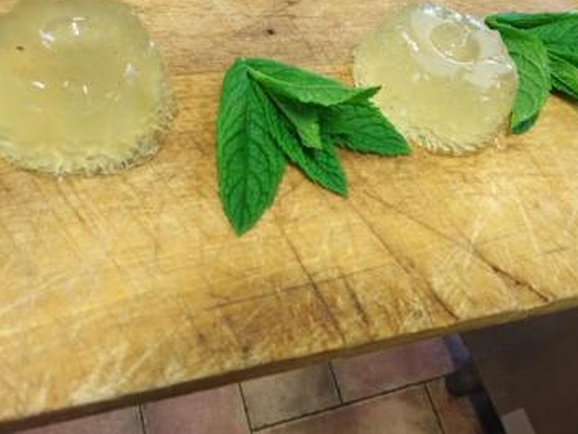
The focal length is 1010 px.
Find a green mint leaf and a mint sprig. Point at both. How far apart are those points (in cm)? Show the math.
Green mint leaf: pixel (246, 149), depth ≈ 35.4 cm
Mint sprig: pixel (290, 133), depth ≈ 36.5 cm
Gap across the image ≈ 1.7 cm
Depth gap = 36.5 - 35.4 = 1.1 cm
Distance = sqrt(gap across the image^2 + depth gap^2) = sqrt(1.7^2 + 1.1^2) = 2.0 cm
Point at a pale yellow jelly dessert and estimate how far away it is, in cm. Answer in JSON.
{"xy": [67, 85], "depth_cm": 34.5}
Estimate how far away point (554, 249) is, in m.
0.37
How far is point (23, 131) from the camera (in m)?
0.34
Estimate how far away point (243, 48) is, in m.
0.39
